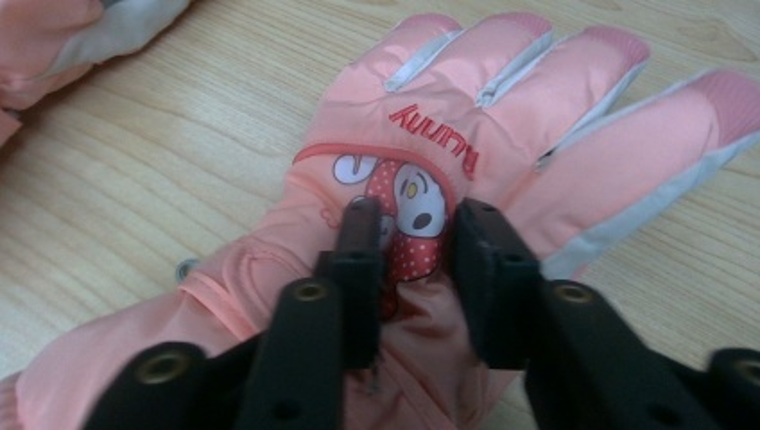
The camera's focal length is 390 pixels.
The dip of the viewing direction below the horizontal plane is 68°.
